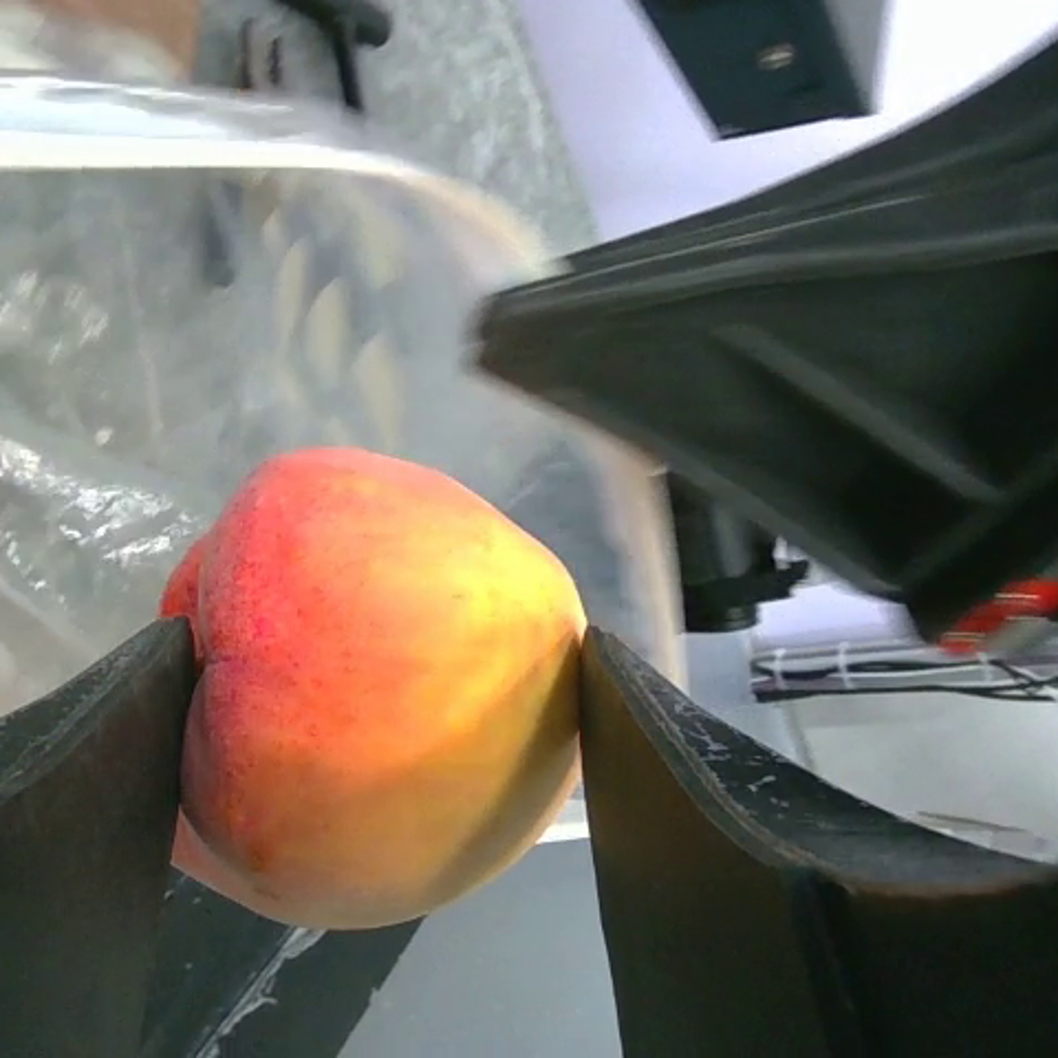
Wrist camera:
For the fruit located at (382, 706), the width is 5.3 centimeters.
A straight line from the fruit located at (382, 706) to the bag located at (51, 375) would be 25.4 centimeters long.
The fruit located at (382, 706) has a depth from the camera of 12.4 centimeters.
